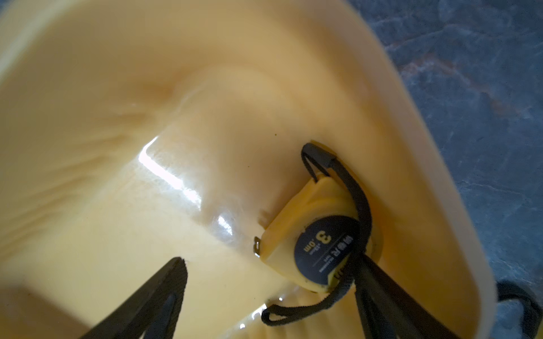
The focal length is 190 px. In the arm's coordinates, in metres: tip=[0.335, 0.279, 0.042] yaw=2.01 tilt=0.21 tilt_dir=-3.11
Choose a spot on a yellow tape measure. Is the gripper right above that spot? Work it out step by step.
Yellow tape measure: at (320, 249)
Spot straight below the gripper: (268, 266)
Error right in the image ≈ 0.026 m
Error up in the image ≈ 0.011 m
Image right, in the arm's axes = (cos(yaw), sin(yaw)) = (cos(2.01), sin(2.01)) = (-0.425, 0.905)
Image up, in the arm's axes = (-sin(yaw), cos(yaw)) = (-0.905, -0.425)
Move = error right × image right + error up × image up = 0.026 × (-0.425, 0.905) + 0.011 × (-0.905, -0.425) = (-0.021, 0.019) m
Goal = tip + move = (0.335, 0.279) + (-0.021, 0.019) = (0.314, 0.298) m
Length of the move = √((-0.021)² + 0.019²) = 0.028 m
Lined up (within 0.02 m)? 0.028 ≥ 0.02, so no
